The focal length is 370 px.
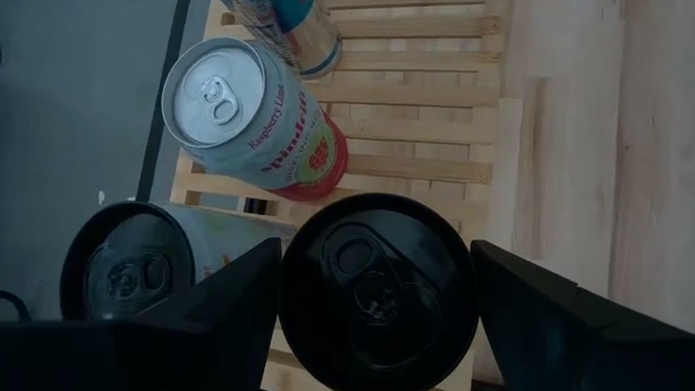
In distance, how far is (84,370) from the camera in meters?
0.037

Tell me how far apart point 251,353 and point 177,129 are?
123 mm

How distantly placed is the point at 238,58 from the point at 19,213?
6.797ft

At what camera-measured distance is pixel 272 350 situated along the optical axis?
25.8 cm

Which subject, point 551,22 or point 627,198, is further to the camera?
point 551,22

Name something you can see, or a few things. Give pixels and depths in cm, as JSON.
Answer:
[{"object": "raspberry-lime can", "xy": [253, 119], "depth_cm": 15.6}, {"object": "dark-topped can", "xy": [378, 295], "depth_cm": 9.6}, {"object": "grey-topped can", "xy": [128, 277], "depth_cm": 12.0}]

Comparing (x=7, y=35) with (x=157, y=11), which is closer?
(x=157, y=11)

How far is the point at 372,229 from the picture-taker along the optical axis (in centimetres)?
10.0

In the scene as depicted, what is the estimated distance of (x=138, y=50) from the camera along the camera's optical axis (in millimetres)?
1647

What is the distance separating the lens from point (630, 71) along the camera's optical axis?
1.236 feet

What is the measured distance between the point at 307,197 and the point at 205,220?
123mm

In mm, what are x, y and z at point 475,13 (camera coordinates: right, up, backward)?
(91, 130, -258)

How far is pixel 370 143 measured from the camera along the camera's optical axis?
26.3 cm

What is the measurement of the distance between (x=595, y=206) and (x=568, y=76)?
144 millimetres

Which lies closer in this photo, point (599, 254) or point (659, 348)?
point (659, 348)

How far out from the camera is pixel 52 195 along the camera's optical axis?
162.9 centimetres

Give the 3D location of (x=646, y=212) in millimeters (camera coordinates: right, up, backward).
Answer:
(294, -17, -353)

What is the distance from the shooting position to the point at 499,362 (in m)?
0.090
